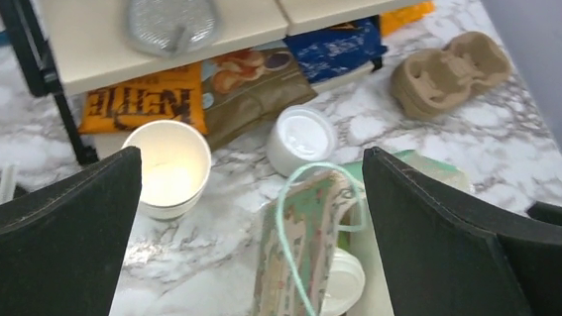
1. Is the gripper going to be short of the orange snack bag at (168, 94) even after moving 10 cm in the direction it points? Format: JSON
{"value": true}
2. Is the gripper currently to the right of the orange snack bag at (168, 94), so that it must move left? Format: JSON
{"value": true}
